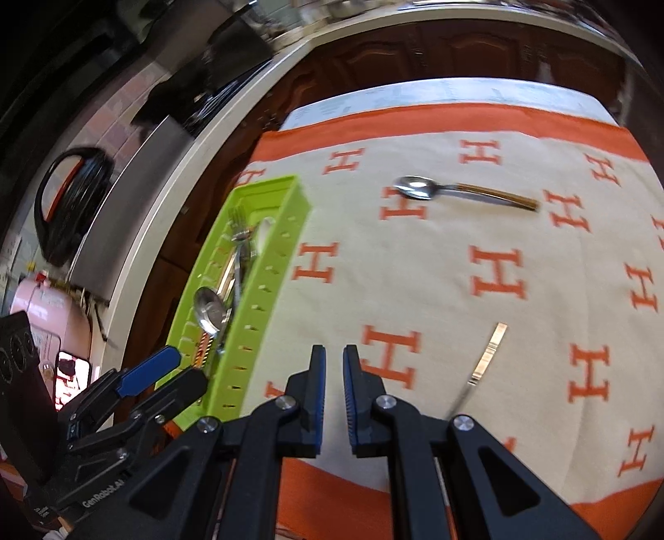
please estimate depth for the point at x=494, y=119
a) 12 cm
b) 23 cm
b
how far away is the point at x=299, y=319 from the camera in this shot
a) 24 cm
b) 15 cm
a
Please tell me the depth of the point at x=309, y=193 as seen from the camera.
a) 31 cm
b) 47 cm
c) 13 cm
d) 20 cm
a
What depth would a depth sensor at the camera report for the point at x=147, y=374?
a) 20 cm
b) 14 cm
b
How far is the point at x=174, y=186 from me, looking through this camera?
a) 34 cm
b) 16 cm
a
